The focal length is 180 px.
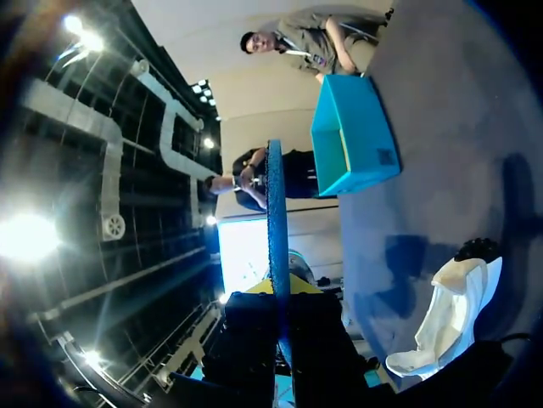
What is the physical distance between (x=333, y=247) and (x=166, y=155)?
15.066 feet

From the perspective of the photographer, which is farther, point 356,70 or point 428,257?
point 356,70

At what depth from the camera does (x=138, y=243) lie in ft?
9.698

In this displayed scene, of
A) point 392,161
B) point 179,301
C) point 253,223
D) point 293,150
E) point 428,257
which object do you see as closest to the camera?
point 428,257

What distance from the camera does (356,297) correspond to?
72.0cm

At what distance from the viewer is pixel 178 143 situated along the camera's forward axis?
14.221 ft

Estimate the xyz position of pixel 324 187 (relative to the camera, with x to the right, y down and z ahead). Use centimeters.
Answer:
(16.8, -9.0, 72.4)

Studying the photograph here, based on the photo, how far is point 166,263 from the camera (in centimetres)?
372.6

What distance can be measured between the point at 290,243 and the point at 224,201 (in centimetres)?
92.3

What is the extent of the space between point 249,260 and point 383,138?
1804mm

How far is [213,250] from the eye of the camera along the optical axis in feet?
18.248

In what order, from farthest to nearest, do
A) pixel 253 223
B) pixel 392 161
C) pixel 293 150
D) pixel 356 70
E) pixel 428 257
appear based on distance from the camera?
pixel 253 223 → pixel 293 150 → pixel 356 70 → pixel 392 161 → pixel 428 257

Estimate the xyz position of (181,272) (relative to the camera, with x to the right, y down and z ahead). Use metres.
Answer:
(-2.872, 1.769, 4.193)

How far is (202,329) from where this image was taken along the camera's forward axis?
4.259 m

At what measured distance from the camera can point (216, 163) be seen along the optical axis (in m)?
5.215

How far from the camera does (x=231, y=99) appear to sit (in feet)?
6.566

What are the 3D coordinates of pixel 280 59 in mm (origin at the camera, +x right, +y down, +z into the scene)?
(-30, -1343, 1188)

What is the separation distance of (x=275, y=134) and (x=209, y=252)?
4776mm

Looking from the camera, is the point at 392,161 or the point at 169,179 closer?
the point at 392,161

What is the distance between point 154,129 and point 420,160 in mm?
5072

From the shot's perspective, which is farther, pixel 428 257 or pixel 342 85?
pixel 342 85

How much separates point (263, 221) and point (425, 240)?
174.0cm

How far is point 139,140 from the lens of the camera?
2921 millimetres
